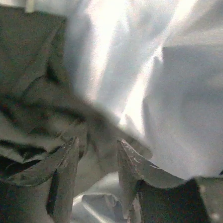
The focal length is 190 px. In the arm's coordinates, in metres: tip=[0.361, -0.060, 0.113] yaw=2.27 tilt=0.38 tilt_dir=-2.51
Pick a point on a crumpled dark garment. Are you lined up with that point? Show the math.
Crumpled dark garment: at (5, 96)
Going straight down, the gripper lands at: (96, 101)
Offset right in the picture ≈ -0.089 m
Offset up in the picture ≈ 0.017 m
Picture right, in the arm's axes = (cos(yaw), sin(yaw)) = (cos(2.27), sin(2.27)) = (-0.644, 0.765)
Picture up, in the arm's axes = (-sin(yaw), cos(yaw)) = (-0.765, -0.644)
Move = offset right × picture right + offset up × picture up = -0.089 × (-0.644, 0.765) + 0.017 × (-0.765, -0.644) = (0.044, -0.079) m
New position = tip + move = (0.361, -0.060) + (0.044, -0.079) = (0.405, -0.139) m
Length of the move = √(0.044² + (-0.079)²) = 0.090 m
Lined up (within 0.02 m)? 0.090 ≥ 0.02, so no
